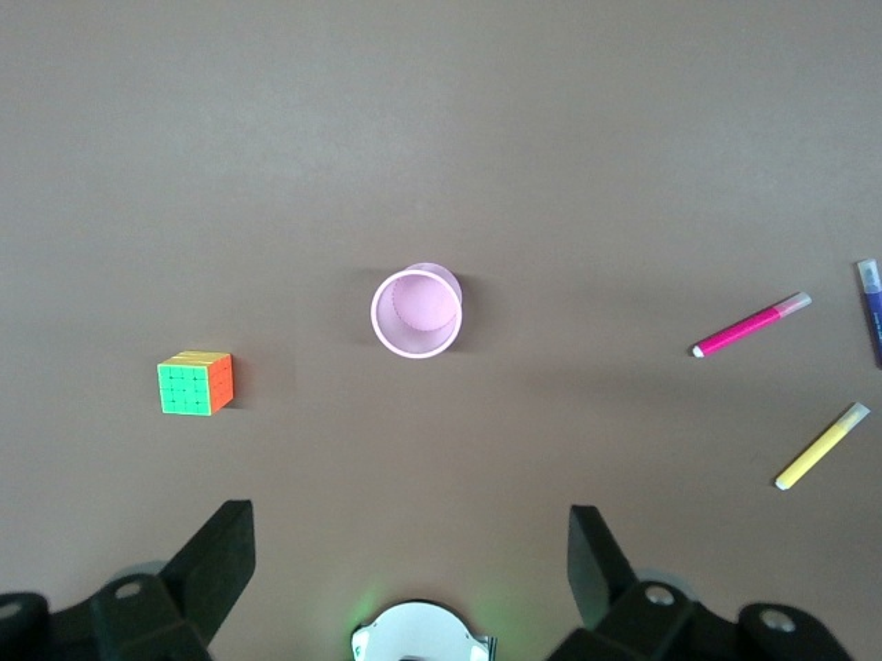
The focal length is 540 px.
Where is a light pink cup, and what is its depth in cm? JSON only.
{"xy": [418, 303], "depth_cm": 61.5}
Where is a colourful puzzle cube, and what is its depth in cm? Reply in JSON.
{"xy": [195, 378], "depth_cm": 59.9}
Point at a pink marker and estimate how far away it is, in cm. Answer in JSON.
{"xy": [797, 302], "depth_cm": 58.8}
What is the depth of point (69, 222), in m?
0.628
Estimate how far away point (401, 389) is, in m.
0.648
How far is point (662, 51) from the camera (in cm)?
54.1
